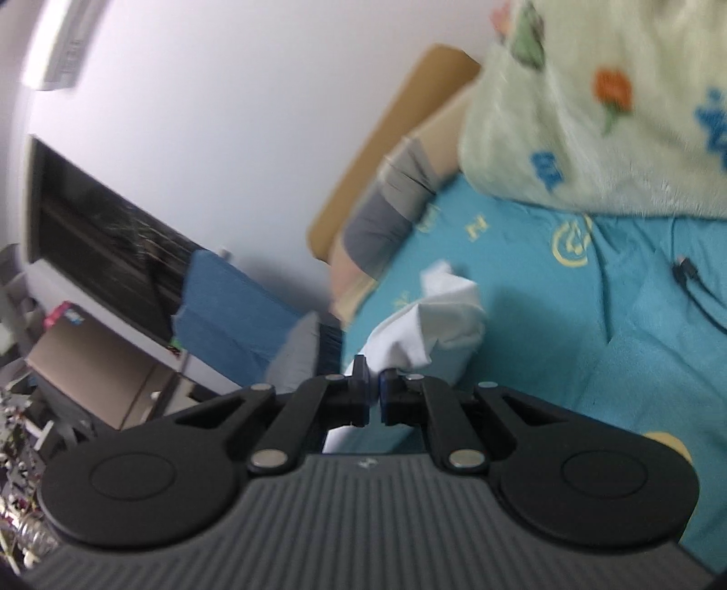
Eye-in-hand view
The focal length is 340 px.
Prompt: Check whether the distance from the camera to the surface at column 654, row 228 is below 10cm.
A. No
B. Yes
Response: A

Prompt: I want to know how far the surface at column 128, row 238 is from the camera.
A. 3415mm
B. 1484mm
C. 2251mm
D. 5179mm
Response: B

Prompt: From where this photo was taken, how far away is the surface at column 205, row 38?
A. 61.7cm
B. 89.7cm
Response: B

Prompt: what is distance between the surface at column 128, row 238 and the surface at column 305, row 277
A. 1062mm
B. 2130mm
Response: A

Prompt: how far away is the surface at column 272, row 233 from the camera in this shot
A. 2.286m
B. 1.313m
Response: B

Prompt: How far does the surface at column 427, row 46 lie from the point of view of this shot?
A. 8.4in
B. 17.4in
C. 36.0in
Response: C

